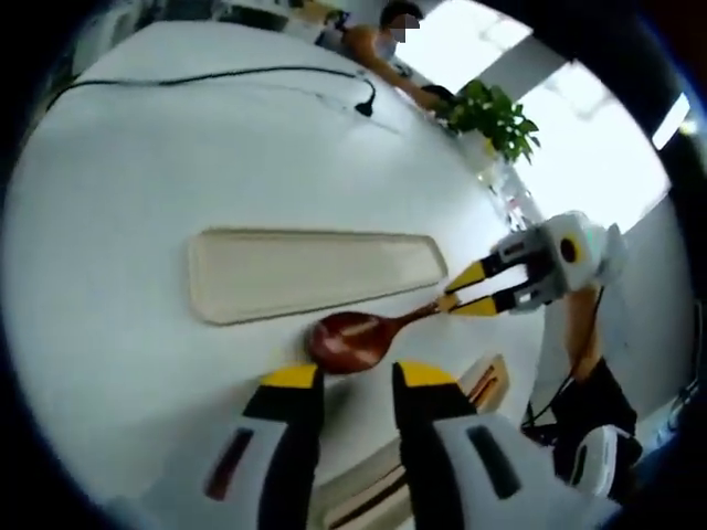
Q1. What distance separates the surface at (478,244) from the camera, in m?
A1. 0.390 m

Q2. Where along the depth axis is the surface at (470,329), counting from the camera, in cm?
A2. 24.2 cm

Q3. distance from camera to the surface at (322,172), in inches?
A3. 8.4 in

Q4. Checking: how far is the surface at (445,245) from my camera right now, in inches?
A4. 11.7 in

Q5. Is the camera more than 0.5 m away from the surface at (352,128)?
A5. no

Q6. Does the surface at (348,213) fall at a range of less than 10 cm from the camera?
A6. no

